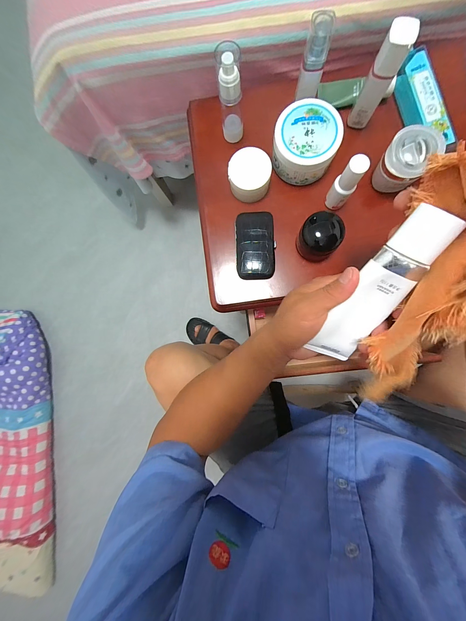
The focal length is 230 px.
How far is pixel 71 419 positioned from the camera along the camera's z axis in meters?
0.958

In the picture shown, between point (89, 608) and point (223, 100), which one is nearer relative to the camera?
point (89, 608)

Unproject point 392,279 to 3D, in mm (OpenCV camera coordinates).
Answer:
(147, -28, 211)

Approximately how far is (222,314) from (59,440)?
886 mm

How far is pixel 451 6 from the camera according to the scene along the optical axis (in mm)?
355

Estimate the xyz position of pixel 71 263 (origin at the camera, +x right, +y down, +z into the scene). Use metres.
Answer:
(-0.656, -0.192, 0.926)

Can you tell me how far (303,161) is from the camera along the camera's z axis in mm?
331

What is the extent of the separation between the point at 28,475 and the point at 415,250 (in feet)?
4.502

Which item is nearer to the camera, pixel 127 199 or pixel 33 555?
pixel 127 199

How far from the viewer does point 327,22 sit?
26.6 centimetres

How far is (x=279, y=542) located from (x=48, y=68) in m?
0.745

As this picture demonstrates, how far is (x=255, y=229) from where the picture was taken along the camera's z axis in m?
0.368

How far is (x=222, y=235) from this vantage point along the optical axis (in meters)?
0.391

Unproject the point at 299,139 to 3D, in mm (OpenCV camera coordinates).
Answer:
(96, -246, 328)

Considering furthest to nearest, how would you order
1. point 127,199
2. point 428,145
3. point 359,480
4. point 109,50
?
point 127,199
point 109,50
point 428,145
point 359,480

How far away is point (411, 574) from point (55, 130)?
0.834 m

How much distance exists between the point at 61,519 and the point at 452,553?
134.9cm

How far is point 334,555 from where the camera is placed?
0.189 m

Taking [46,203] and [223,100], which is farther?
[46,203]

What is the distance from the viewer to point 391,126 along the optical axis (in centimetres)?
38.0

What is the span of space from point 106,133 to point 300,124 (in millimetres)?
421

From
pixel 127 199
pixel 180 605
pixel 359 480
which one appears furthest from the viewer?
pixel 127 199

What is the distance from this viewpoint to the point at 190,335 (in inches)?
34.60
